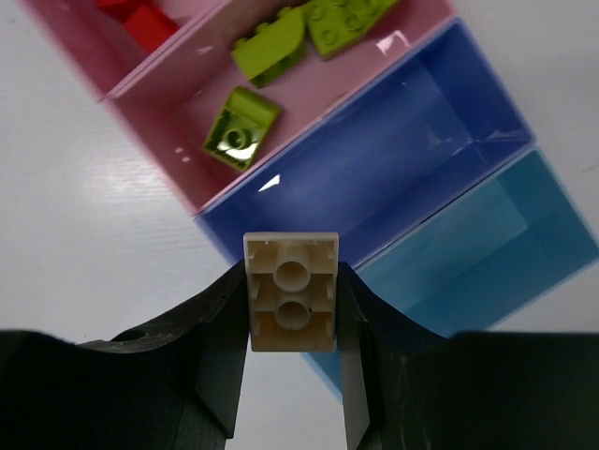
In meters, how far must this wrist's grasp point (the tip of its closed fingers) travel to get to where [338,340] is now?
0.037

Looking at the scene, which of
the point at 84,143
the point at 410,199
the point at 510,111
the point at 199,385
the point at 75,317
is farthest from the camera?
the point at 75,317

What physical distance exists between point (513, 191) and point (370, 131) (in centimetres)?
10.5

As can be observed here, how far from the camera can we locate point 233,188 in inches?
7.71

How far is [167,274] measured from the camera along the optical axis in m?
0.277

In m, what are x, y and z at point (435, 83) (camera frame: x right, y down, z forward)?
(0.086, -0.093, 0.245)

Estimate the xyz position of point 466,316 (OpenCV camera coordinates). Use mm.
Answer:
(97, 57, 223)

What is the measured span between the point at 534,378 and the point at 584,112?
290mm

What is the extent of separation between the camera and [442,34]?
0.179 meters

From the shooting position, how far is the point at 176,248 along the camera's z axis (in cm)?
27.3

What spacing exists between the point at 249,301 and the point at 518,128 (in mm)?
163

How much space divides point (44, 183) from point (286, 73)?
194 mm

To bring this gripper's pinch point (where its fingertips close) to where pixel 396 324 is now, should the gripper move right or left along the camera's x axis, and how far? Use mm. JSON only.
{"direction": "right", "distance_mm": 26}

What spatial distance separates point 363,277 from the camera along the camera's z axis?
0.891ft

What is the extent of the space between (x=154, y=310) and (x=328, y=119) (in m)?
0.202

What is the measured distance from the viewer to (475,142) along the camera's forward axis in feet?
0.805

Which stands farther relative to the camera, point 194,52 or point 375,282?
point 375,282

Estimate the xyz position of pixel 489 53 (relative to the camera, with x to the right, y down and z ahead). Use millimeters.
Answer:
(121, -113, 244)

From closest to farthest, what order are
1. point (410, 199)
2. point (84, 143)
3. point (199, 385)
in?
point (199, 385), point (410, 199), point (84, 143)

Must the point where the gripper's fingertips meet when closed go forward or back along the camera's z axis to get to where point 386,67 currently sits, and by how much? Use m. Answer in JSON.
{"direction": "forward", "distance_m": 0.032}

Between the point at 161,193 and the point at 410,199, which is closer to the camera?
the point at 410,199

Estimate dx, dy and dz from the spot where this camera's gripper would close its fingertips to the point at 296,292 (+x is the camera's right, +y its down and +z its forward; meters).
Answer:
(0.002, 0.005, -0.024)

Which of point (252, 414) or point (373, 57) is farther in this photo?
point (252, 414)

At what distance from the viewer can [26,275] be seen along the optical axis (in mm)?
280

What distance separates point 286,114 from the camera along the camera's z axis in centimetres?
25.1

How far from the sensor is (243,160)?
0.788ft

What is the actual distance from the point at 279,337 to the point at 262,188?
0.148m
